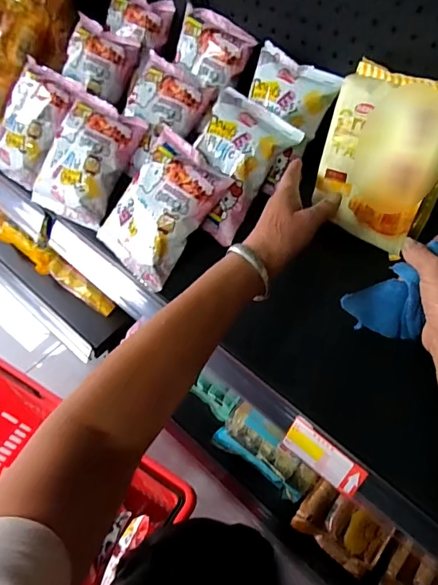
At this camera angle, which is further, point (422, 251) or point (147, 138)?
point (147, 138)

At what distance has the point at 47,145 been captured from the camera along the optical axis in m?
0.71

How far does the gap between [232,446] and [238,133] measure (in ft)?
1.60

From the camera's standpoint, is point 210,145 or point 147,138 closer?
point 210,145

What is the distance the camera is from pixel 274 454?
2.303ft

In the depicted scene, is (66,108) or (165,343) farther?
(66,108)

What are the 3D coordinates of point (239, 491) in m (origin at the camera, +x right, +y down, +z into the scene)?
(0.039, 0.383, 0.796)

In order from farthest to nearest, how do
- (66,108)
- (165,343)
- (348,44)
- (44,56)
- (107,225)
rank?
(44,56) > (66,108) > (107,225) > (348,44) > (165,343)

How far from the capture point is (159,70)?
0.70 metres

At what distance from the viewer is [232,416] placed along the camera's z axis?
0.76 m

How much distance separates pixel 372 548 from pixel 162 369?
477 mm

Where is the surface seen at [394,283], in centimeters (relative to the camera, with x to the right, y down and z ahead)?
(17.8, -0.7, 43.1)

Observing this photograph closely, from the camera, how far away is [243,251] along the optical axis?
44.2 centimetres

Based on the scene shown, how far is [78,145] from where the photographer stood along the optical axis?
647mm

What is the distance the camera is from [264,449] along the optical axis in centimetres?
70.9

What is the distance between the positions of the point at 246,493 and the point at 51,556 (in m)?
0.62

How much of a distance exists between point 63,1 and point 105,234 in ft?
1.45

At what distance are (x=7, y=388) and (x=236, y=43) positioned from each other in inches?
26.66

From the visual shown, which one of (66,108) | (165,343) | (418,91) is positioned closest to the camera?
(165,343)

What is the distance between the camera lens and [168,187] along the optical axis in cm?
56.4

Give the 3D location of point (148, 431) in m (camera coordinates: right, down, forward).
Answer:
(-0.058, 0.118, 0.360)

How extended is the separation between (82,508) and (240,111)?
0.50 meters

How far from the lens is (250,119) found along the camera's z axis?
1.936 ft
